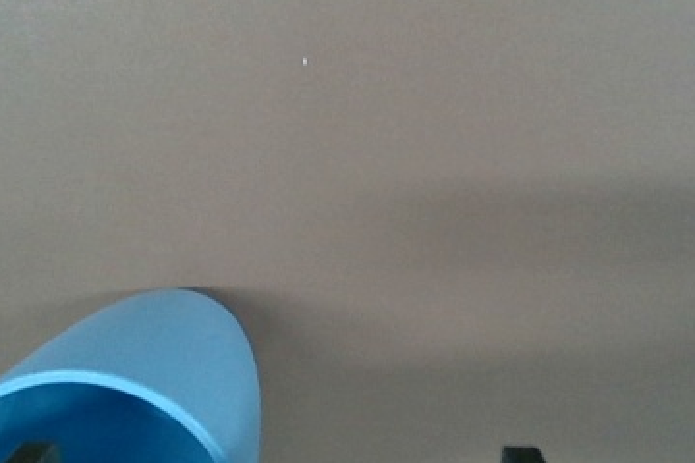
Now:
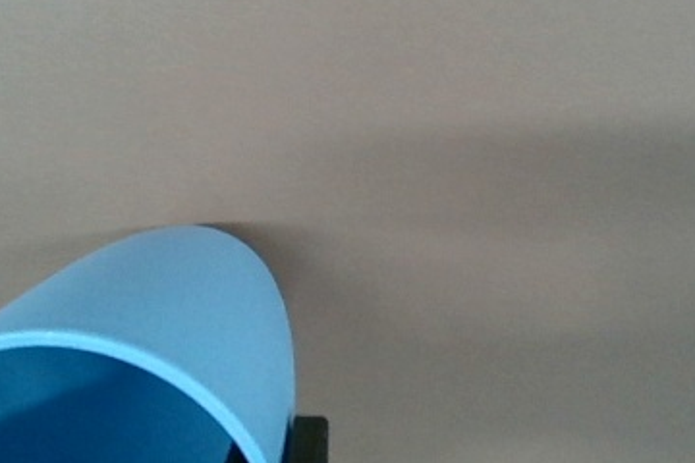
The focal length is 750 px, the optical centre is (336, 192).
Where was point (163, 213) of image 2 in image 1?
[153, 277]
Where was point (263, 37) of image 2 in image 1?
[240, 129]
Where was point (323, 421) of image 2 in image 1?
on the gripper
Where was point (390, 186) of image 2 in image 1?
[349, 256]
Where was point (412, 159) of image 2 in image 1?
[367, 233]
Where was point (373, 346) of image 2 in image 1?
[335, 396]
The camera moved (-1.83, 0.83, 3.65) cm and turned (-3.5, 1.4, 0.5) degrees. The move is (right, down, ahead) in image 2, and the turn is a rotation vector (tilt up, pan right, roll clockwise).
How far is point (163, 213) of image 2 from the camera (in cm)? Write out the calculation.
Same point in image 1: (153, 277)
Lens distortion: small
Without the rotation = (153, 277) rotated by (3.5, -1.4, -0.5) degrees = (135, 233)
Parallax in x = 135 − 163 = -28 px
Pixels from centre = 135 − 336 = -201 px
Depth = (focal length × move right − pixels from centre × move ahead) / parallax = (750 × (-1.83) − (-201) × 3.65) / (-28) = (-1372.5 − (-733.65)) / (-28) = -638.85 / (-28) = 22.8 cm
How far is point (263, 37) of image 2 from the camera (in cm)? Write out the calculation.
Same point in image 1: (240, 129)
Lens distortion: small
Without the rotation = (240, 129) rotated by (3.5, -1.4, -0.5) degrees = (220, 83)
Parallax in y = 83 − 37 = 46 px
Pixels from centre = 83 − 192 = -109 px
Depth = (focal length × move down − pixels from centre × move ahead) / parallax = (750 × 0.83 − (-109) × 3.65) / 46 = (622.5 − (-397.85)) / 46 = 1020.35 / 46 = 22.2 cm
